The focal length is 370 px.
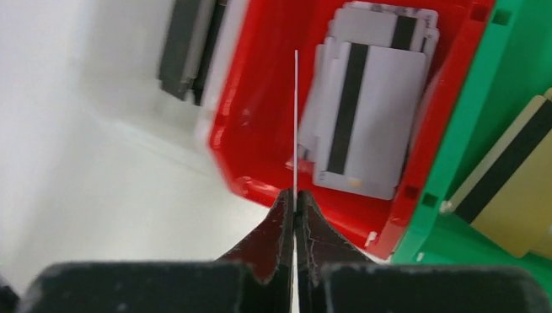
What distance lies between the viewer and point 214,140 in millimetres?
216

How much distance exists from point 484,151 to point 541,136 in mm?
32

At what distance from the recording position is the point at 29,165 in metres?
0.393

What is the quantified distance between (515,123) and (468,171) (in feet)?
0.130

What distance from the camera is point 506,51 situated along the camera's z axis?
0.709ft

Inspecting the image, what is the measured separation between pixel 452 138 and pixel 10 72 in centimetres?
43.0

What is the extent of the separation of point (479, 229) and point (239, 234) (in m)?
0.179

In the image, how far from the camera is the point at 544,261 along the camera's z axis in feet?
0.693

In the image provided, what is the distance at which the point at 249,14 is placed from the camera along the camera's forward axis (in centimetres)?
20.2

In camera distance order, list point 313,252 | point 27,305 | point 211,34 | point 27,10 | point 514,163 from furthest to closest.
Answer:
point 27,10 > point 211,34 > point 514,163 > point 313,252 > point 27,305

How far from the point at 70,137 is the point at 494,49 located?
14.42 inches

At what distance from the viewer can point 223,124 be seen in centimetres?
21.4

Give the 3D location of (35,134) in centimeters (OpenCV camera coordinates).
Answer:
(-24.4, -2.2, 38.5)

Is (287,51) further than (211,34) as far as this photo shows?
No

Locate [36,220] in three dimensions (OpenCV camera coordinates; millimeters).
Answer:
(-250, 67, 396)

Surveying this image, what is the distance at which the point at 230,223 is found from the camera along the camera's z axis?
0.306 meters

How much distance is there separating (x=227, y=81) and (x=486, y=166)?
16.5cm

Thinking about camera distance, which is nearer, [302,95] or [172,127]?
[302,95]

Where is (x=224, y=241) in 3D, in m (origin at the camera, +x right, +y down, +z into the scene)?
(-0.043, 0.071, 0.309)

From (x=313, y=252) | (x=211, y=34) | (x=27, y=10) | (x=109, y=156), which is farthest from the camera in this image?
(x=27, y=10)

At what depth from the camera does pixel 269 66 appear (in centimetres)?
23.1

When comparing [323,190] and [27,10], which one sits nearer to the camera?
[323,190]

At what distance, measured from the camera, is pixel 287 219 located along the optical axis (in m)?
0.109
